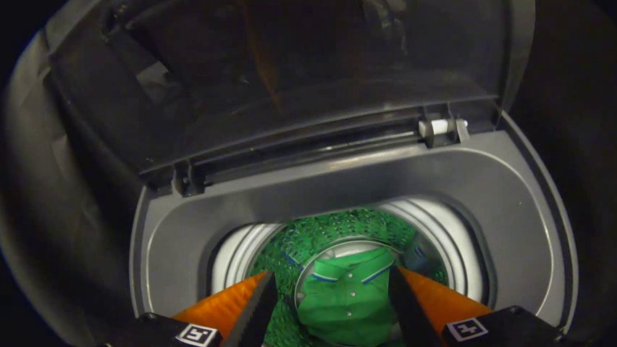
1. For the spot at pixel (150, 253) and the spot at pixel (471, 82), which is farther from the camera?
spot at pixel (150, 253)
2. The spot at pixel (308, 88) farther than the spot at pixel (324, 51) by (cm)? Just the number.
2.4
3. How far is the spot at pixel (429, 222) from me, looking through this camera (cm)? Just the number.
21.1
